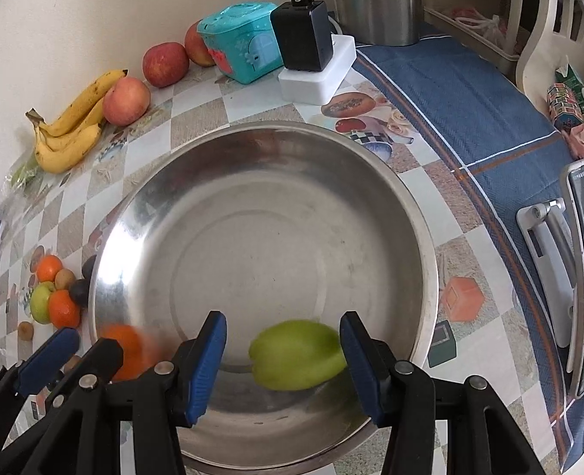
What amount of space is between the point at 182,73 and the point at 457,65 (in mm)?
373

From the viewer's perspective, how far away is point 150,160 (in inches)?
9.57

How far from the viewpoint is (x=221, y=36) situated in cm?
20.5

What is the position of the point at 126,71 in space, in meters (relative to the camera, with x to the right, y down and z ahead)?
(-0.248, -0.258, 0.286)

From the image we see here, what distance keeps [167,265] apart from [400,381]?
0.178 m

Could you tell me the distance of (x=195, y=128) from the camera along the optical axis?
0.247 meters

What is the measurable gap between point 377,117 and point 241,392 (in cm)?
23.7

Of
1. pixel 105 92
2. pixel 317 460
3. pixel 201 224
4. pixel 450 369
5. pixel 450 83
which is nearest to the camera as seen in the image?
pixel 317 460

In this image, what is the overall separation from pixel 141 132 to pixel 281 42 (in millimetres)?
202

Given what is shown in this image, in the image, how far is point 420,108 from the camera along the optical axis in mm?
205

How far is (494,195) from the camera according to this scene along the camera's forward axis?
159 millimetres

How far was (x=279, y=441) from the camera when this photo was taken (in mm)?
112

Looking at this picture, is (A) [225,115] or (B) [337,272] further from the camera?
(A) [225,115]

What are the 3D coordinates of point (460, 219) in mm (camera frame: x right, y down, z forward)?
(117, -14, 157)

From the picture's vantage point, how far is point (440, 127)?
193 millimetres

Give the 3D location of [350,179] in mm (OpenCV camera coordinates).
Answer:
(38, -38, 167)

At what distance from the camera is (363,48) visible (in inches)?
10.44

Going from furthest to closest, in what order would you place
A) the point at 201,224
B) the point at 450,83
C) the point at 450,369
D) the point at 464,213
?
the point at 450,83
the point at 201,224
the point at 464,213
the point at 450,369

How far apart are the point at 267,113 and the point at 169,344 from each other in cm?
21.8

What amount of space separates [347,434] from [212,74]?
15.58 inches

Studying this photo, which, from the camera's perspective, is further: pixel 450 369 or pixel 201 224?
pixel 201 224

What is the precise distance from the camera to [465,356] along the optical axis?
0.122m

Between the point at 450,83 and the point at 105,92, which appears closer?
the point at 450,83
